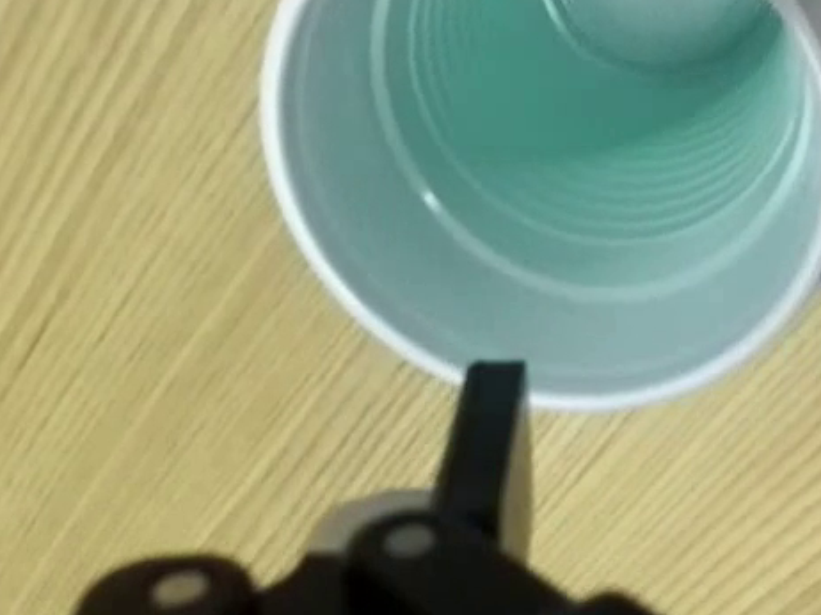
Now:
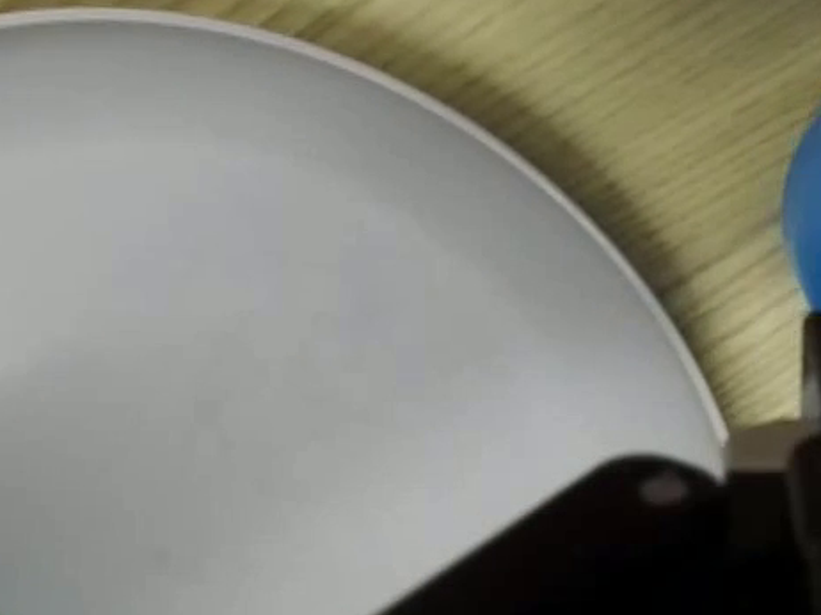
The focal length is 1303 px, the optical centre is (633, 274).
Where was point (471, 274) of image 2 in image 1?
out of view
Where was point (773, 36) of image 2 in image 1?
out of view
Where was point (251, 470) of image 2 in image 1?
out of view
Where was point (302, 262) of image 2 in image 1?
out of view
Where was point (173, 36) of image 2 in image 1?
out of view
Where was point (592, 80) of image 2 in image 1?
out of view
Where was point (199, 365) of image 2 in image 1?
out of view
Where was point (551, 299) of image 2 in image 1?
out of view
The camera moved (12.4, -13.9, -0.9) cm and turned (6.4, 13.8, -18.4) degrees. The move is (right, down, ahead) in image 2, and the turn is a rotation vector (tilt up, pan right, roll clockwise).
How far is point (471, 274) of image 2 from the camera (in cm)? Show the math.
Match in image 1: out of view, so can't triangulate
Estimated depth ≈ 27.6 cm
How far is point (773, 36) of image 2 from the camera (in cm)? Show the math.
Match in image 1: out of view, so can't triangulate
Estimated depth ≈ 26.2 cm
